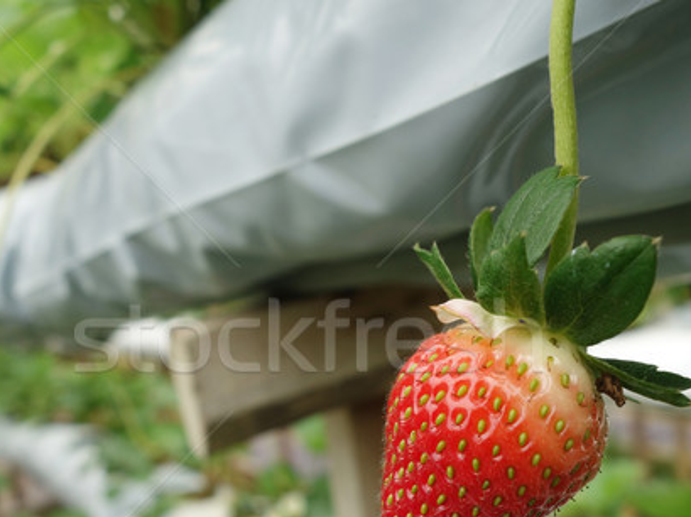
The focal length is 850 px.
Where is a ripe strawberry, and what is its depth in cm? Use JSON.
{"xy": [511, 389], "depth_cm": 12.2}
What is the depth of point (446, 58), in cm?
12.6
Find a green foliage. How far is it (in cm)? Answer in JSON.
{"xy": [570, 282], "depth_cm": 10.6}
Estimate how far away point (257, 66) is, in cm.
15.8
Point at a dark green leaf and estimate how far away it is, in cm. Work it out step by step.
Pixel: (600, 289)
Edges: (553, 328), (654, 244)
Size in pixels = sqrt((654 - 553)^2 + (328 - 244)^2) = 131 px
Actual size: about 1.6 cm
Distance = focal length * actual size / size in pixels = 850 * 1.6 / 131 = 10.4 cm
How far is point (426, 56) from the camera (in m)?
0.129
